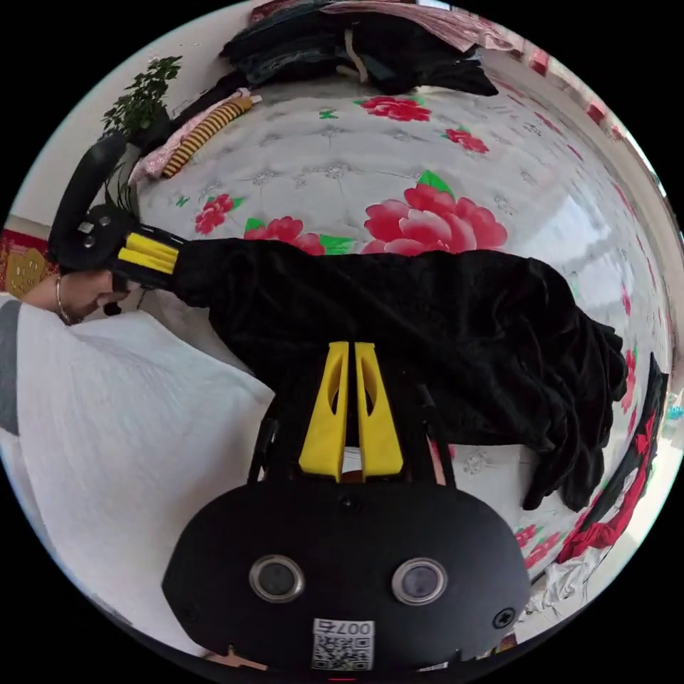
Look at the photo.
[request] How far is point (330, 242) from point (204, 193)? Give it in inches. Spell it out.
[reply] sixteen inches
[request] From the camera, how far is point (495, 464)? Give it in inches. Spell it out.
[reply] nine inches
[request] the camera and point (298, 214) less than 30 inches apart? Return a boolean.
[reply] true
